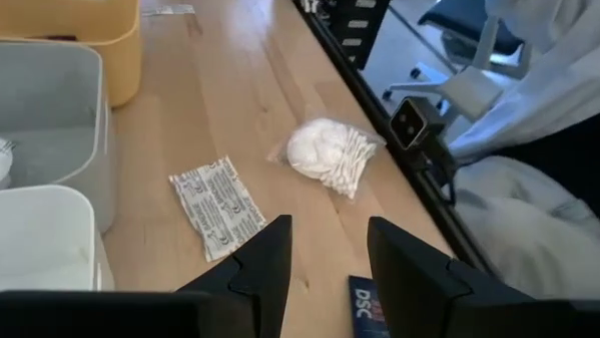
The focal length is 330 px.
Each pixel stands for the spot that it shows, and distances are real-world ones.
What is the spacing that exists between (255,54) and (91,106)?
222 millimetres

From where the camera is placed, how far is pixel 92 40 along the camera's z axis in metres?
0.386

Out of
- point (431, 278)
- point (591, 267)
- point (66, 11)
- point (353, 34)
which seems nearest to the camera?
point (431, 278)

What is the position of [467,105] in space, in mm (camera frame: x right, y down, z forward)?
(262, -99, 508)

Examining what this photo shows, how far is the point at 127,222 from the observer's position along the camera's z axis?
25.2cm

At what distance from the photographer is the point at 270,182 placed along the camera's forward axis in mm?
306

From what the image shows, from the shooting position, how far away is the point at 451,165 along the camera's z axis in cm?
32.1

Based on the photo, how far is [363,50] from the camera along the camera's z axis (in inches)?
30.09

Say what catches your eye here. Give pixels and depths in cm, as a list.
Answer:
- printed sachet (214,204): 27.8 cm

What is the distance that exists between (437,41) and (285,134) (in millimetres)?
2366

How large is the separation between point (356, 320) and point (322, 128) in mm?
184

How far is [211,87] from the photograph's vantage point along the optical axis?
378mm

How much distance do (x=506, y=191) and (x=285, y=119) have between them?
0.454 meters

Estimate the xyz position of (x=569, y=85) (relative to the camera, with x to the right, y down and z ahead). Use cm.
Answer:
(48.1, -14.8, 57.5)

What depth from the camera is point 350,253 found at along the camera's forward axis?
27.3 centimetres

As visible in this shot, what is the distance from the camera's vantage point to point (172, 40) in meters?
0.425

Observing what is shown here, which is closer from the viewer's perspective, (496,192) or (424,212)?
(424,212)

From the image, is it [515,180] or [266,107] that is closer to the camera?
[266,107]
